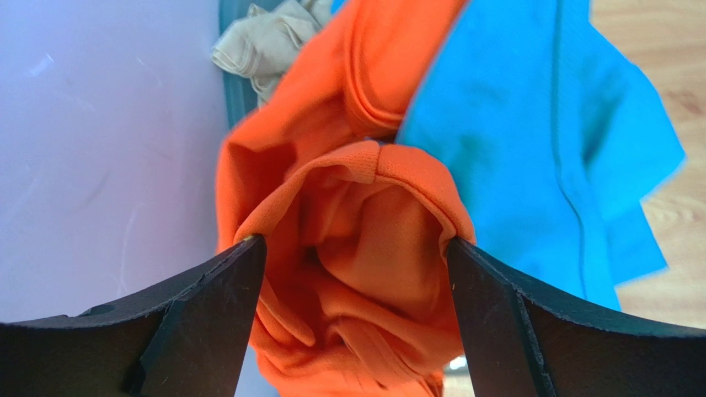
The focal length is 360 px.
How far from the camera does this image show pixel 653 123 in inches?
6.79

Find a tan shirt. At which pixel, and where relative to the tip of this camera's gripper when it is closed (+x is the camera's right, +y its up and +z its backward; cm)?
[265,45], offset (-7.7, 14.9, -14.8)

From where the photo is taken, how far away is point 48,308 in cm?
16.6

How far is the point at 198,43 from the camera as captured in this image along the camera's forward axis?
27.3 centimetres

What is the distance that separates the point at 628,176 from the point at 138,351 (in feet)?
0.68

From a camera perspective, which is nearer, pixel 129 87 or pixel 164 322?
pixel 164 322

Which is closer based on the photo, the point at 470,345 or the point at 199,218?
the point at 470,345

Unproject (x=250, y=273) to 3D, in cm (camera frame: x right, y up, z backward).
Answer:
(-3.9, -2.6, -12.8)

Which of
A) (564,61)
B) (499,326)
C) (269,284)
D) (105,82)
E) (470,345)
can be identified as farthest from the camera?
(105,82)

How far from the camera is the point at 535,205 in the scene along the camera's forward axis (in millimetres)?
176

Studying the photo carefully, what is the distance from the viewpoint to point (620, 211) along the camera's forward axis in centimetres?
18.2

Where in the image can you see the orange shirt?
(331,107)

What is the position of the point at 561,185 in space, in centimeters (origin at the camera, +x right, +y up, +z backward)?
(9.9, 0.8, -17.3)

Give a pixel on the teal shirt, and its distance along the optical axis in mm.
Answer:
[531,124], 170 mm

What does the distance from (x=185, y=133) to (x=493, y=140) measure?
0.683 feet

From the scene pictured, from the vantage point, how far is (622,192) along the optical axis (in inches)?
6.86

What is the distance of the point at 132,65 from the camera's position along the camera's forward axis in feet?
0.71

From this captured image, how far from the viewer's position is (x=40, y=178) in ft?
0.55

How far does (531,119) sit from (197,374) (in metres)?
0.17

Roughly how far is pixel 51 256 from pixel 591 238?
0.863 ft
